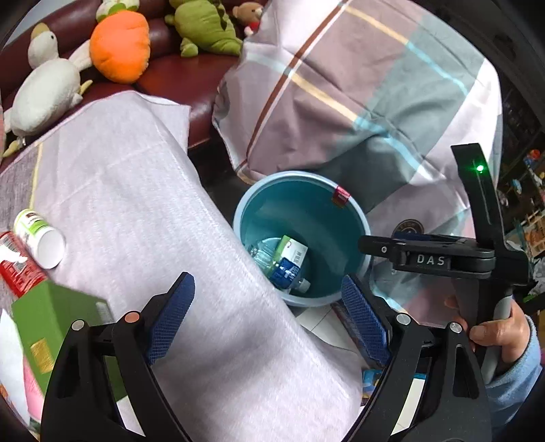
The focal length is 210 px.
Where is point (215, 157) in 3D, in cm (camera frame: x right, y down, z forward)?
(-15.6, -19.5, 60.3)

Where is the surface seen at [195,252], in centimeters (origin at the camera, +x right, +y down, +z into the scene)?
(-7.3, 3.2, 20.4)

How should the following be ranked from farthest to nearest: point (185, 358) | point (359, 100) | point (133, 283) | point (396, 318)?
point (359, 100), point (133, 283), point (185, 358), point (396, 318)

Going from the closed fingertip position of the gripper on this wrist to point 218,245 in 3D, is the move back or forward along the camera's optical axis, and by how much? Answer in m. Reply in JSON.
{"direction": "forward", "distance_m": 0.084}

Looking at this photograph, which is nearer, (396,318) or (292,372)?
(396,318)

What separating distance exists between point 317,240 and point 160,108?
1.632ft

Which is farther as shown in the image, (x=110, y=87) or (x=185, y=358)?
(x=110, y=87)

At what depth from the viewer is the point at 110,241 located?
18.7 cm

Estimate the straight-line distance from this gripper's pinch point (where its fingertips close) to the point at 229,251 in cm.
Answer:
9.4

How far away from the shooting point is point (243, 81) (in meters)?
0.309

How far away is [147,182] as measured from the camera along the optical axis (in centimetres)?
22.9

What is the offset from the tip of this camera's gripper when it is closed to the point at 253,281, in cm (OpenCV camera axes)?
(-1.3, 2.6, 7.7)

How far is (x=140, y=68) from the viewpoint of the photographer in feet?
1.575

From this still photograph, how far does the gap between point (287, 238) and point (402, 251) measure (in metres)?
0.414

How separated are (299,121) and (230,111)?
0.526 ft

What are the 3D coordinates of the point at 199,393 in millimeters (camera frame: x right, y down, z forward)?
(-64, 163, 139)

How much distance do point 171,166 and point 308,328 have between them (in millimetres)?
653

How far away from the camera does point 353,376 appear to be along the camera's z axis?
20.8 cm

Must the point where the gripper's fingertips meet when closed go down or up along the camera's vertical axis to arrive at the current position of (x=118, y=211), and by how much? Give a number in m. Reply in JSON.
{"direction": "up", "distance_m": 0.046}

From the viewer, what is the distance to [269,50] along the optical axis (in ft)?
0.849

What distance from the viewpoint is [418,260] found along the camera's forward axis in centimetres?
11.8

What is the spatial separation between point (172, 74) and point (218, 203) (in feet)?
1.689

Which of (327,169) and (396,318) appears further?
(327,169)

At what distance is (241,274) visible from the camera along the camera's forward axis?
0.207 m

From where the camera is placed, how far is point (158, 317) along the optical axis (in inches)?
2.81

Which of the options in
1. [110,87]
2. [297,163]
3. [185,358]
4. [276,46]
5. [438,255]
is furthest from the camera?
[110,87]

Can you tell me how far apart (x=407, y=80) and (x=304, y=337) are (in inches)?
16.57
